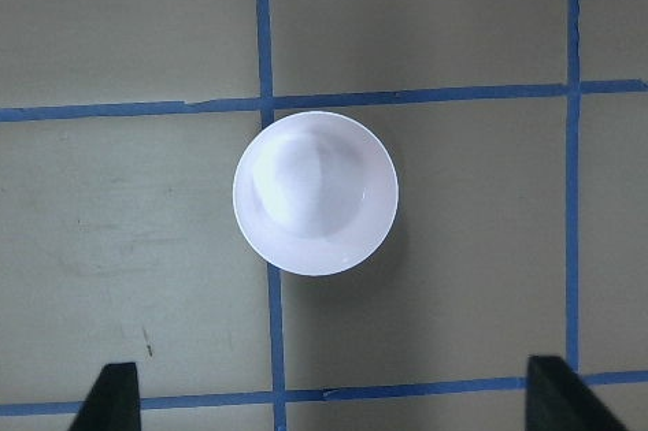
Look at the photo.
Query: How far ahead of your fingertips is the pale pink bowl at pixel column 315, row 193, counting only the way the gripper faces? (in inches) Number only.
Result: 13.4
